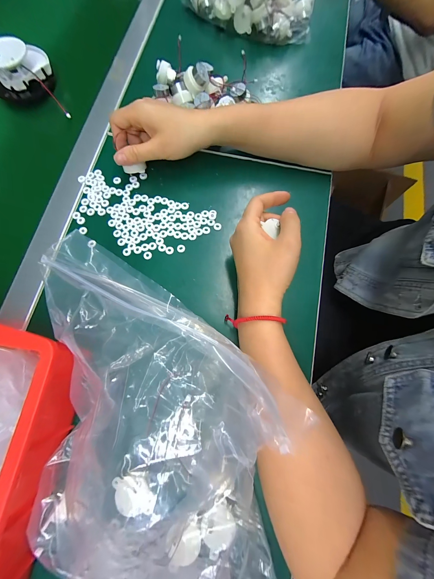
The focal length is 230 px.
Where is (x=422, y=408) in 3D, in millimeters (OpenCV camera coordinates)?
(161, 94, 182)

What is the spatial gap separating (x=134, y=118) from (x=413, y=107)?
1.056 ft

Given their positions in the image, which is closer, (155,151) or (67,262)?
(67,262)

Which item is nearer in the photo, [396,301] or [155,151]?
[396,301]

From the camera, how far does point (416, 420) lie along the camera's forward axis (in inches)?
7.28

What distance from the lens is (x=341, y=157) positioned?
12.18 inches

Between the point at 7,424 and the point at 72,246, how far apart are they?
166 millimetres

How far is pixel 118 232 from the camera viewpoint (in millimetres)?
307

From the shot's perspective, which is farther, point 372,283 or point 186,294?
point 372,283

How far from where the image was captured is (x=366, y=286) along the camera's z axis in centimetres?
35.4

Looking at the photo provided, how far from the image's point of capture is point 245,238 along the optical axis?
0.237 metres

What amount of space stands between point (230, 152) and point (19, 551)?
49.8 centimetres

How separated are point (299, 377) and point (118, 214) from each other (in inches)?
11.91

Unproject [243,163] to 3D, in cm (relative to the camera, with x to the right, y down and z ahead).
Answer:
(3.9, -19.2, 34.6)

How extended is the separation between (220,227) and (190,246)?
0.049 metres

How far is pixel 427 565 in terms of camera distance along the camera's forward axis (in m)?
0.143

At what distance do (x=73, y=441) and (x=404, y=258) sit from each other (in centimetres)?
41.3

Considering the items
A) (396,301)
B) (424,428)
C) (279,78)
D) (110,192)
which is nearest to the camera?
(424,428)

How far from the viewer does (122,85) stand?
15.06 inches

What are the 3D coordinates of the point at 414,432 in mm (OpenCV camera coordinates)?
(157, 114, 184)

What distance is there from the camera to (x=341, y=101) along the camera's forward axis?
0.275m

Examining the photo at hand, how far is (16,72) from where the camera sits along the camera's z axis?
0.341 metres

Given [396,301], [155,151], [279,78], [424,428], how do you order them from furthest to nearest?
1. [279,78]
2. [155,151]
3. [396,301]
4. [424,428]
